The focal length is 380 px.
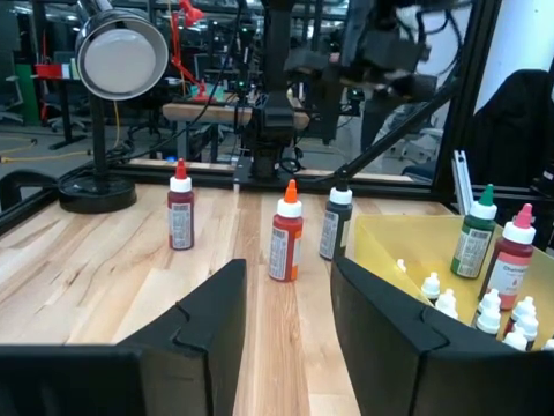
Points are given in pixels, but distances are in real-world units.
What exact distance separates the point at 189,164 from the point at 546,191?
0.779 m

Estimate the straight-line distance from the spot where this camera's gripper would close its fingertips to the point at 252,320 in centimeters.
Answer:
28.2

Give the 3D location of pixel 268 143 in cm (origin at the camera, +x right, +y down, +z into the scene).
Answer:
(-1.8, -12.4, 72.6)

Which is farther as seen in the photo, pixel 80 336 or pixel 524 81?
pixel 524 81

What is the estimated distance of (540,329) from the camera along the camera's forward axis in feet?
1.296

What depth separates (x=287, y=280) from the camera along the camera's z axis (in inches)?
17.70

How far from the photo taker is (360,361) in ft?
0.278

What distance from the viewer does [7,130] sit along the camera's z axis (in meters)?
3.975

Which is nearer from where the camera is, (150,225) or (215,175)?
(150,225)

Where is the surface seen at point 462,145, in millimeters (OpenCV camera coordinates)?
(375, -127, 775)

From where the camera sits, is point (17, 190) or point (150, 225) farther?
point (17, 190)

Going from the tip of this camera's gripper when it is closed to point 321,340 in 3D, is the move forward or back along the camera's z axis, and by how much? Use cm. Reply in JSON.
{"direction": "forward", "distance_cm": 24.6}

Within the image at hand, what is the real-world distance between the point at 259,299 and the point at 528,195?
0.687 metres

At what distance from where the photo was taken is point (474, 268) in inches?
19.09

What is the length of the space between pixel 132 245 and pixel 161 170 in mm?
312

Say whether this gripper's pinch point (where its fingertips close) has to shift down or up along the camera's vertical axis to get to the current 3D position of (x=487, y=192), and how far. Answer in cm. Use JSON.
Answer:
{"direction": "up", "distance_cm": 3.9}

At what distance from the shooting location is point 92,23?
477 mm

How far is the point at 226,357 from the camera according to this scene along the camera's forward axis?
7.5 centimetres

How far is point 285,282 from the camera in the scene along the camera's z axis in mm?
448

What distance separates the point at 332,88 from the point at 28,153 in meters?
3.717

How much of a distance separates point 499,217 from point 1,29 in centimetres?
449.5

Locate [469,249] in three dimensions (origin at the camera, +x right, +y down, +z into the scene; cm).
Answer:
(24.2, 5.2, 48.1)

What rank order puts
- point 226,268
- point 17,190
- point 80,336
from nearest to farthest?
point 226,268, point 80,336, point 17,190

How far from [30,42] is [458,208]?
4392mm

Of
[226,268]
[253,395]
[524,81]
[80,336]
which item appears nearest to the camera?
[226,268]

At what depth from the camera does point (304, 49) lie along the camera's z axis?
0.422 m

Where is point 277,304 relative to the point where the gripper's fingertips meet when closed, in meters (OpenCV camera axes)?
(-0.004, 0.084, 0.294)
